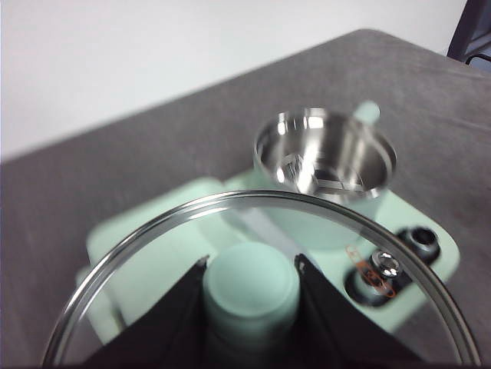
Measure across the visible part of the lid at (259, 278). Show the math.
True size ≈ 14.4 cm
Edges: (85, 279), (437, 277)
Apparent size = sqrt((437 - 85)^2 + (279 - 277)^2) = 352 px
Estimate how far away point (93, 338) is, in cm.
30.0
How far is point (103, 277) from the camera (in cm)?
15.0
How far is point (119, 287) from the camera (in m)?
0.331
